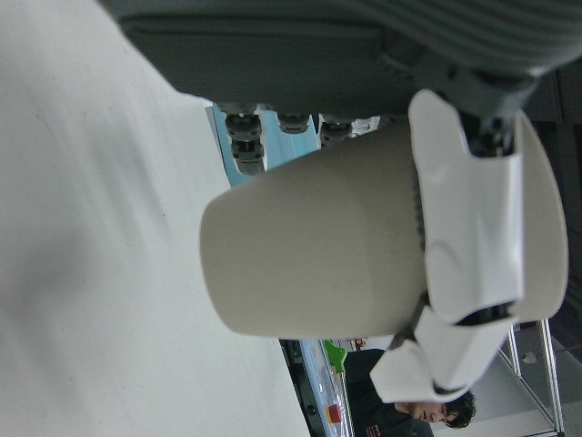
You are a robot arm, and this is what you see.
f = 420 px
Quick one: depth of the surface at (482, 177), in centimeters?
It's 7.5 cm away.
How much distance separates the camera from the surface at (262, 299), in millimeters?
Roughly 122 mm.
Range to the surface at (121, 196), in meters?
That's 0.258 m.
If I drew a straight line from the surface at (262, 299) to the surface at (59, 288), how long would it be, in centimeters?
Looks like 11.3 cm.
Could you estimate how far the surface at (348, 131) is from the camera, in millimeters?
The camera is 174 mm from the surface at (348, 131).
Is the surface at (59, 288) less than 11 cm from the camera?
No
